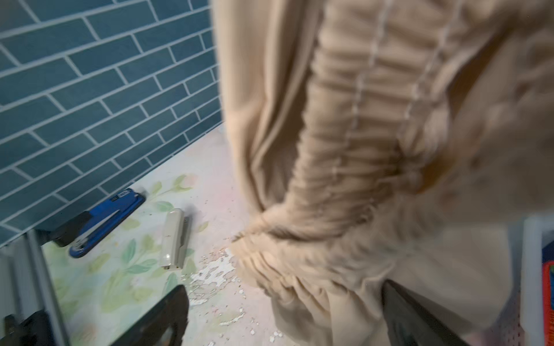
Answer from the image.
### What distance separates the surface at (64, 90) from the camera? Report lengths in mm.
About 384mm

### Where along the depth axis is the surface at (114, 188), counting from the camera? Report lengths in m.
About 0.527m

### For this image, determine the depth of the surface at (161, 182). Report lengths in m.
About 0.509m

